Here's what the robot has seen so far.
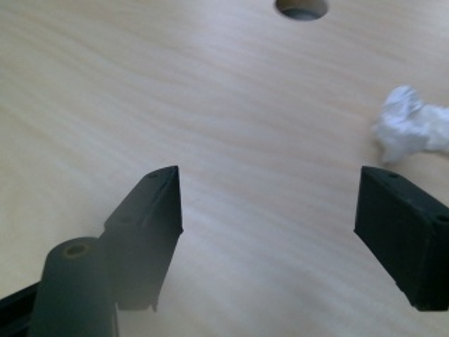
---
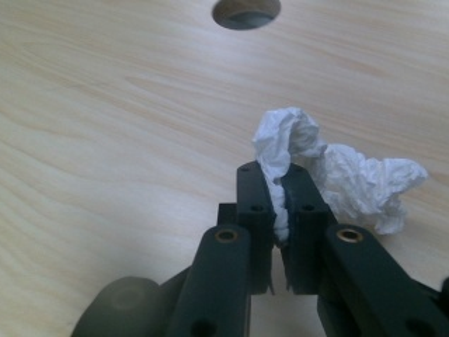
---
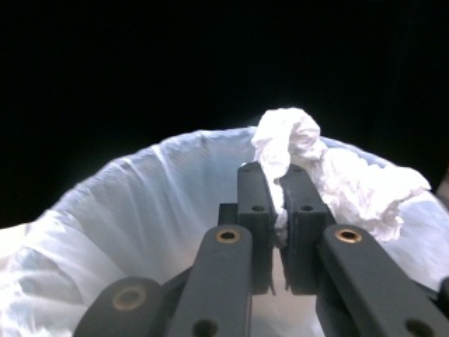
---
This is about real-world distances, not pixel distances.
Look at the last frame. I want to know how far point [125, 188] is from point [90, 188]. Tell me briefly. The estimated distance from point [90, 188] to point [125, 188] is 3 centimeters.
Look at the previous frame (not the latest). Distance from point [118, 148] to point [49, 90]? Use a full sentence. In the real scene, point [49, 90] and point [118, 148] are separated by 8 centimeters, point to point.
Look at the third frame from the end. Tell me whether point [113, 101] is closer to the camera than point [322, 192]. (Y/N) N
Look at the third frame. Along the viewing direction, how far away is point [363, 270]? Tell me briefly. Point [363, 270] has a depth from the camera of 6 centimeters.
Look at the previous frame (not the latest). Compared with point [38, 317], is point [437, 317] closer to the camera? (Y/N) Y
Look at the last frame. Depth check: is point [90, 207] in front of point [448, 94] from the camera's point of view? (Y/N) Y
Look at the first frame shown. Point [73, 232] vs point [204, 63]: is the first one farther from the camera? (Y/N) N
